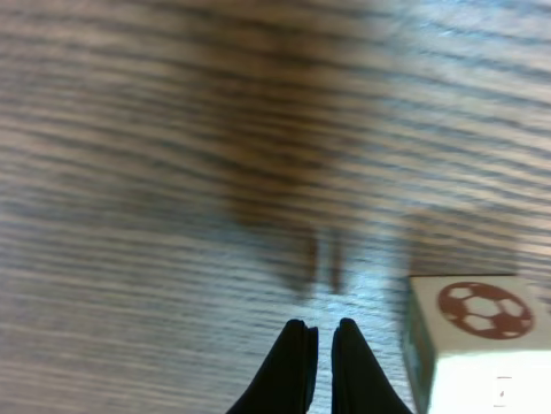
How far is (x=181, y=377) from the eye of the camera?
12.5 centimetres

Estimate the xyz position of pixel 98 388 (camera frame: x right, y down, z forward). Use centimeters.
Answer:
(-6.0, 6.1, 13.1)

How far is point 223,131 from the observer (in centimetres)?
9.0

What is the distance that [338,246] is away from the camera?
0.099 meters

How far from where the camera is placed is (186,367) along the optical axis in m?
0.123

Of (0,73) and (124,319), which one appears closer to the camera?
(0,73)

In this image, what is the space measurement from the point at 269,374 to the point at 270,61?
64 millimetres

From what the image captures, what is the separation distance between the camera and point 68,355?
4.99 inches

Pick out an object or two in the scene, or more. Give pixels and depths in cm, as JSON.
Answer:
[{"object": "football cube", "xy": [482, 344], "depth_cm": 7.4}]

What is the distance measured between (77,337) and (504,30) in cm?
14.4

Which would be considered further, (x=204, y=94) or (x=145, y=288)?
(x=145, y=288)

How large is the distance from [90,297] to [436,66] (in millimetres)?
113

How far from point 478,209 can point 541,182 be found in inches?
0.63

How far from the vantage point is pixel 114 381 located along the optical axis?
0.129 m

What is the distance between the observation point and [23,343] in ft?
0.414

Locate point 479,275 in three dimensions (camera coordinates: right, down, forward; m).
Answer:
(0.056, 0.019, 0.097)

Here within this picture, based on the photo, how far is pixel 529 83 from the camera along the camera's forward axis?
0.077m
